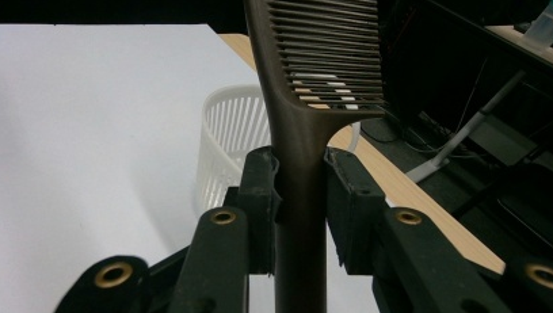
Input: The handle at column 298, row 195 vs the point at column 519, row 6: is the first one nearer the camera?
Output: yes
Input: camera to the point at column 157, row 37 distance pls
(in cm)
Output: 47.8
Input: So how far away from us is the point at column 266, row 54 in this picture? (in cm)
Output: 9.6
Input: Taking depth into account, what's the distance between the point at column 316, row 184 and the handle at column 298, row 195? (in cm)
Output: 0.7
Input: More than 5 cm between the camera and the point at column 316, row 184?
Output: yes
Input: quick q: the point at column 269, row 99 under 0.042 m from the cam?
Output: no
